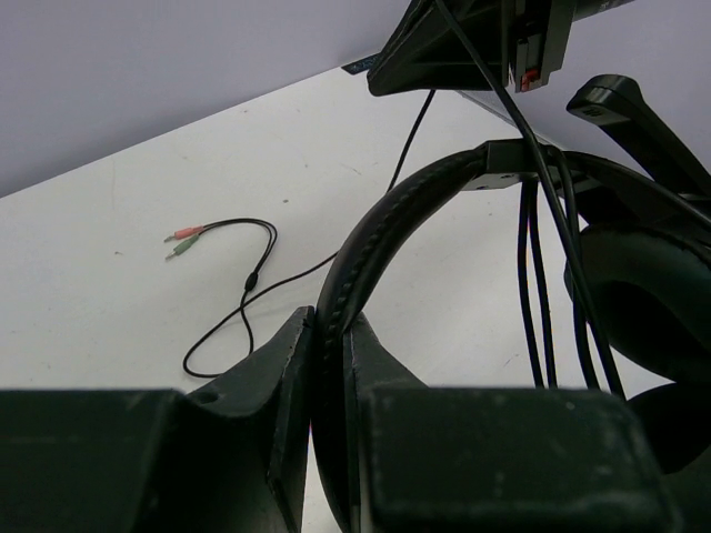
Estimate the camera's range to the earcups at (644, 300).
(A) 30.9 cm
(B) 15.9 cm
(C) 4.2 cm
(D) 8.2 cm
B
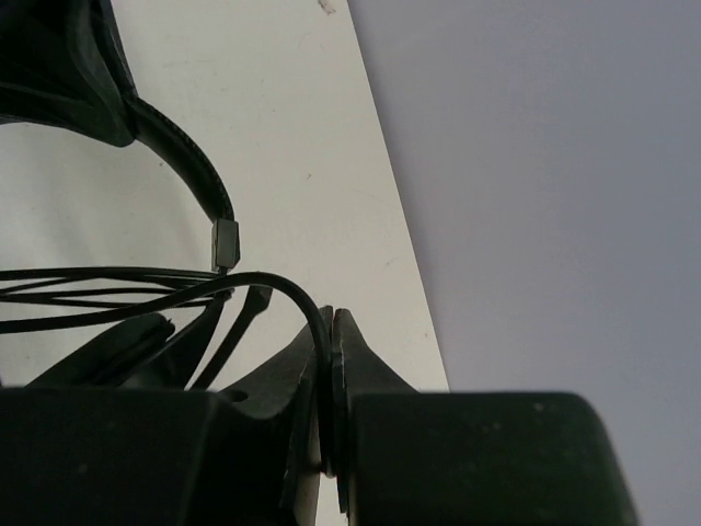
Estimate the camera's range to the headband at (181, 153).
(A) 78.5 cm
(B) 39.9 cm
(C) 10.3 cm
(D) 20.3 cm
D
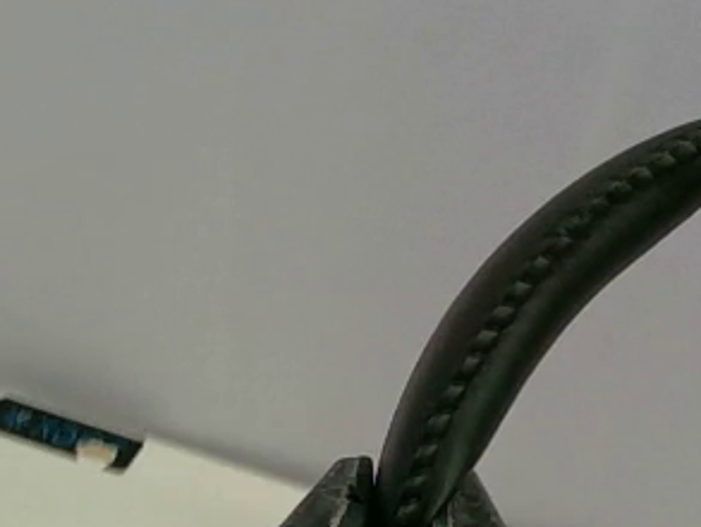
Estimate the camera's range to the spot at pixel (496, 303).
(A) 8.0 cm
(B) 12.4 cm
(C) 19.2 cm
B
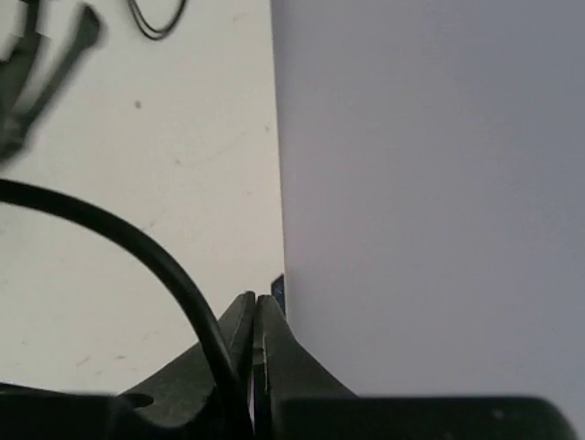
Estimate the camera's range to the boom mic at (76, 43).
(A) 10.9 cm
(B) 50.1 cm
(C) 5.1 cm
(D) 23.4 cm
D
